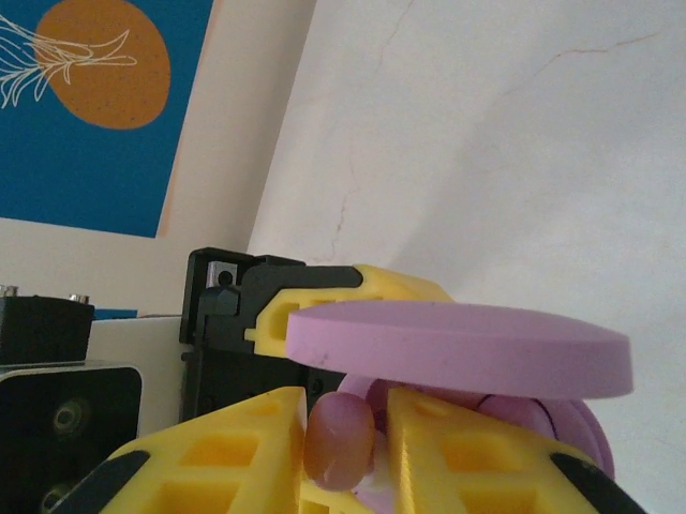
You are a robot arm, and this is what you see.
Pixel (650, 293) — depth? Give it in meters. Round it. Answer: 0.30 meters
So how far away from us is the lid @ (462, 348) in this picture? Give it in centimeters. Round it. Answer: 6 centimeters
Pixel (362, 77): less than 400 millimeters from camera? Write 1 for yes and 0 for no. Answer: 0
